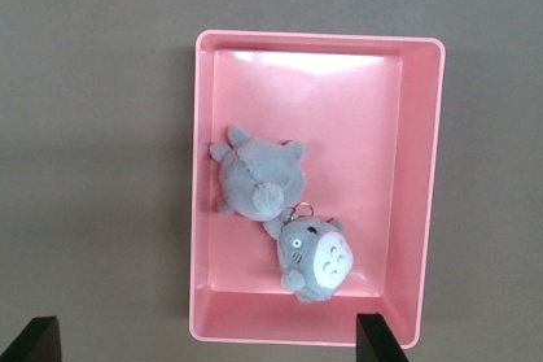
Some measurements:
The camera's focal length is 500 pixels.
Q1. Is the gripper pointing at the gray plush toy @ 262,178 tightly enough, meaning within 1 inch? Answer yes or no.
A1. No.

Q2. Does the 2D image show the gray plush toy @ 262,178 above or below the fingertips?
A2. Above.

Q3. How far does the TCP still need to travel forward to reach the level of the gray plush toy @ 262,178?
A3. 14.3 inches.

